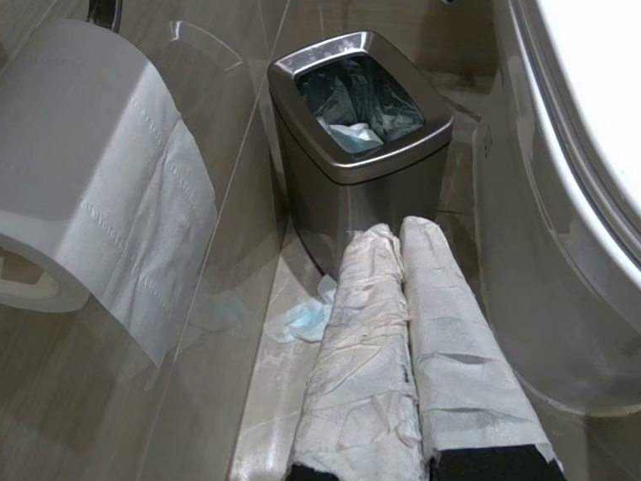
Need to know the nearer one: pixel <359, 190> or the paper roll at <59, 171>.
the paper roll at <59, 171>
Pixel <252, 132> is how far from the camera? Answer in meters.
0.720 meters
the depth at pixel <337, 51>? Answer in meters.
0.711 meters
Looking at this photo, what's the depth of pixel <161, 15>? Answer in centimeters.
44.5 centimeters
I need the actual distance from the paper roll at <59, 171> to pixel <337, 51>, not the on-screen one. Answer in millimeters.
563 millimeters
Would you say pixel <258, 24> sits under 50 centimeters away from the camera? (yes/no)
no
